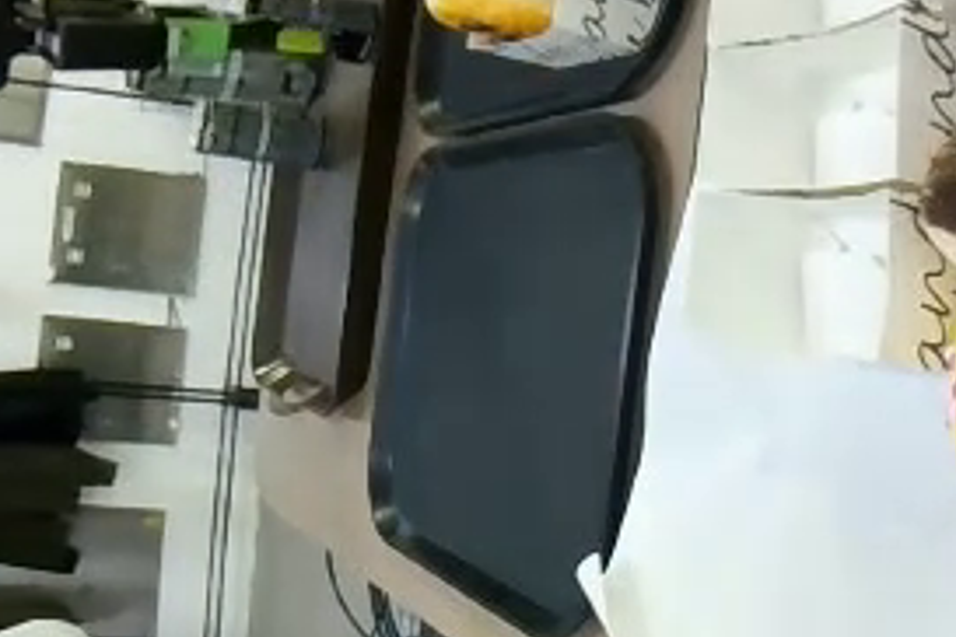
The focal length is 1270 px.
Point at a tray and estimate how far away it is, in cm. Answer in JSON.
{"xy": [506, 407], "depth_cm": 71.1}
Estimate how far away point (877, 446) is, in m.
0.419
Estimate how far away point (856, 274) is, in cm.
42.3
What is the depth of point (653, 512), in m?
0.505
